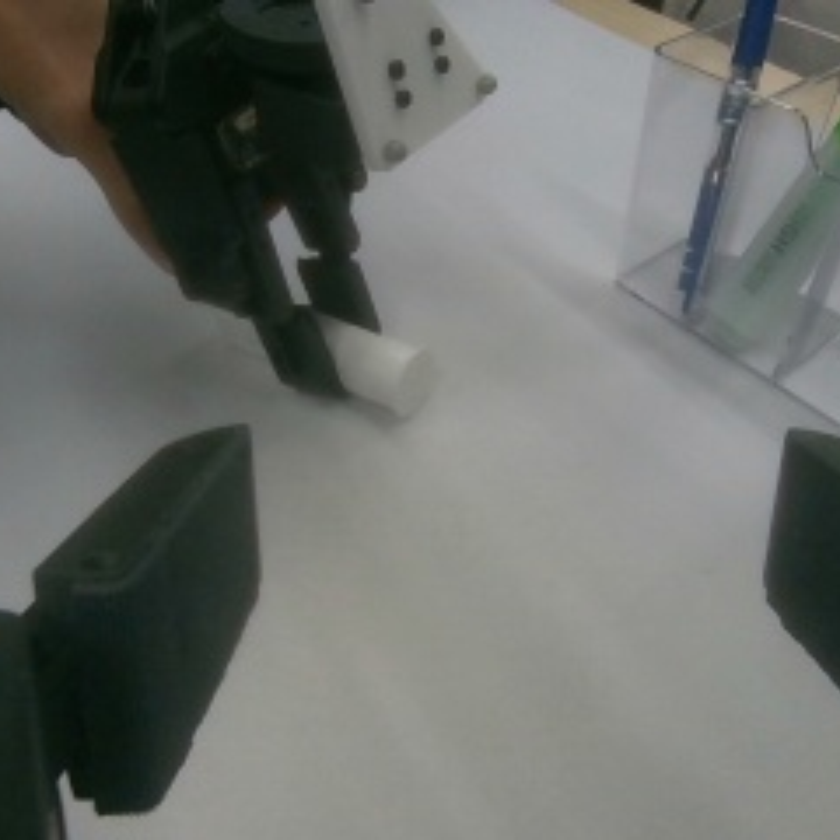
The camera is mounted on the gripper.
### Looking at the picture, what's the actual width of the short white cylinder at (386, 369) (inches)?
0.8 in

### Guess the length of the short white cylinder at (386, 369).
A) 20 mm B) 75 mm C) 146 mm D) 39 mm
D) 39 mm

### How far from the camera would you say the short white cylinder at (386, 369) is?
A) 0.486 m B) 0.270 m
B) 0.270 m

